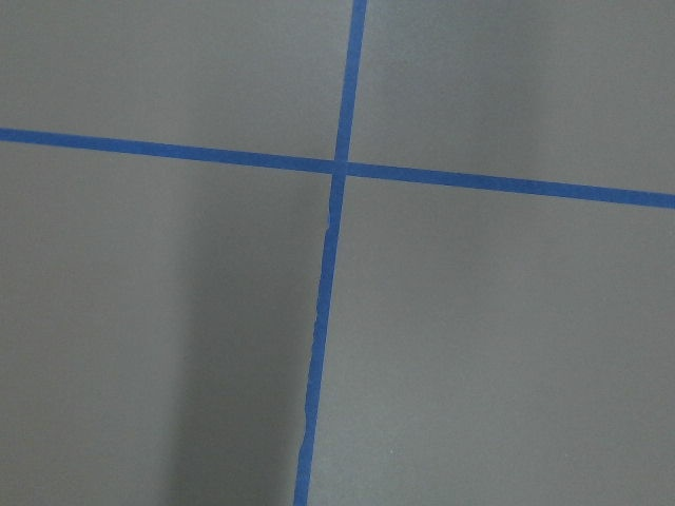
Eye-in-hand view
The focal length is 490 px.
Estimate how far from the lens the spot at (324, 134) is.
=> Around 36.3 centimeters.
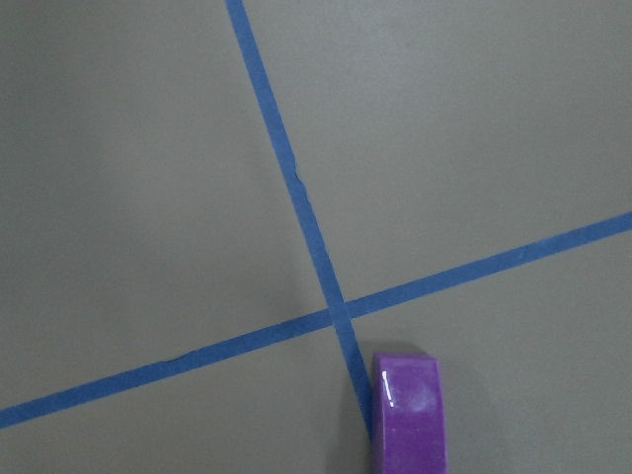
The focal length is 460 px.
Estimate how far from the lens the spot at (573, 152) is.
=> Around 27.0 centimeters.
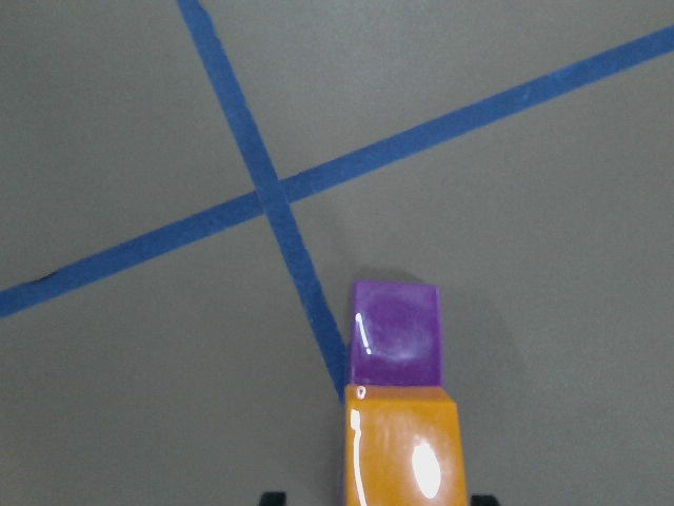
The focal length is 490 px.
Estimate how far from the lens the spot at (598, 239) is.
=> Around 19.7 centimeters.
